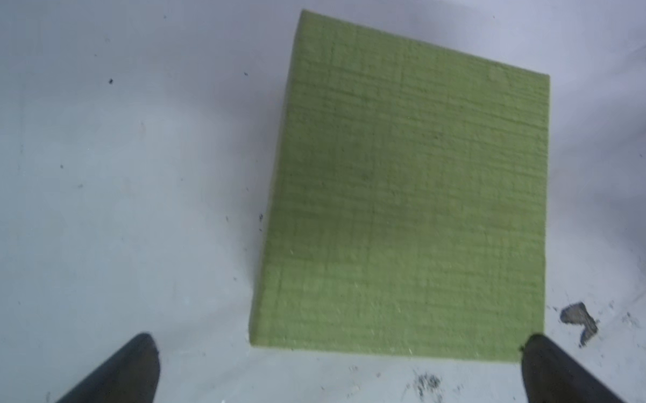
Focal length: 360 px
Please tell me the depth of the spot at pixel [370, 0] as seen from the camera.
Roughly 23.7 cm.

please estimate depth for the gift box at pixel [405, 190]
15.4 cm.

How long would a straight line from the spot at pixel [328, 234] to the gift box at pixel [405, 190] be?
roughly 3.7 cm

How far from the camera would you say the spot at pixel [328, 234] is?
14.7 cm or so.

